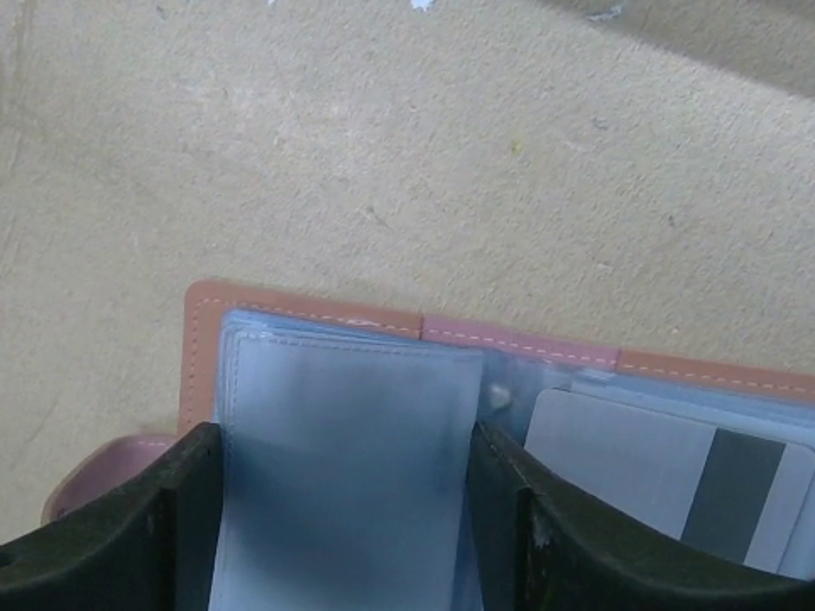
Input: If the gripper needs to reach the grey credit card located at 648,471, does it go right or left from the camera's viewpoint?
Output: right
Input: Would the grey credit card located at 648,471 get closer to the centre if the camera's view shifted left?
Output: no
